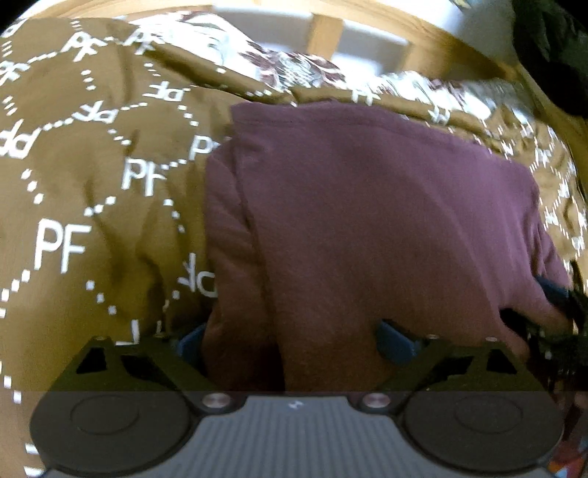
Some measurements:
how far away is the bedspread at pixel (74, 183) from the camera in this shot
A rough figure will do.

117 mm

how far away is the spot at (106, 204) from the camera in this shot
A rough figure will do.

130 mm

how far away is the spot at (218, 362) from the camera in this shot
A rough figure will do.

126 mm

